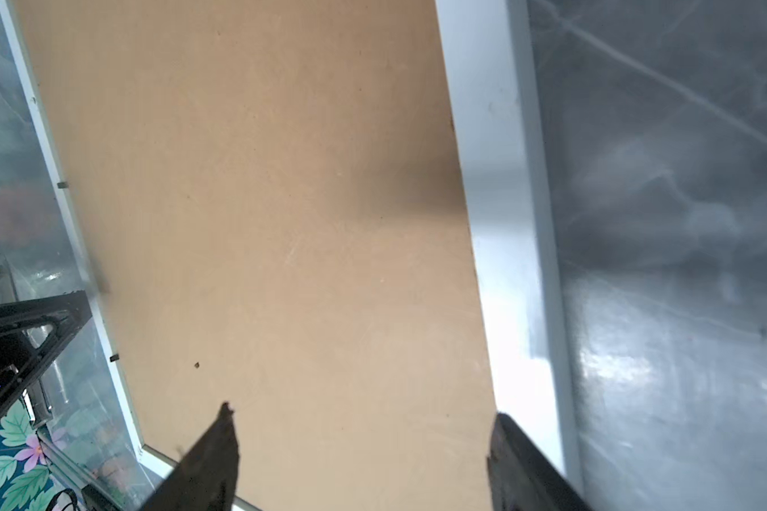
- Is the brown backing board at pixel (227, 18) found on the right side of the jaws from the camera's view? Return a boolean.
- False
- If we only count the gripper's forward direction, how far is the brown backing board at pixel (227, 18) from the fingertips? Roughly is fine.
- ~5 in.
